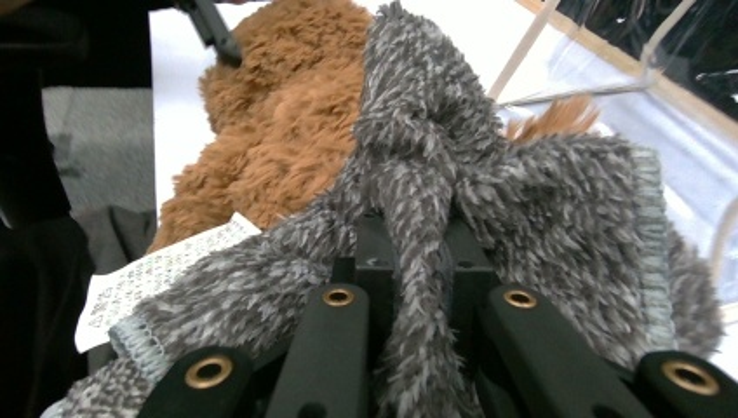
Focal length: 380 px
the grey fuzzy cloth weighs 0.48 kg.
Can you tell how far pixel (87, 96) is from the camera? 146.3cm
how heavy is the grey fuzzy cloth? the grey fuzzy cloth weighs 0.48 kg.
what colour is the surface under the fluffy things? white
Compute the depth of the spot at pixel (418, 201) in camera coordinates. 8.8cm
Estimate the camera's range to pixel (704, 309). 9.0cm
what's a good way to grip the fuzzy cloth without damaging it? pinch a fold gently
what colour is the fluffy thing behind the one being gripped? brown
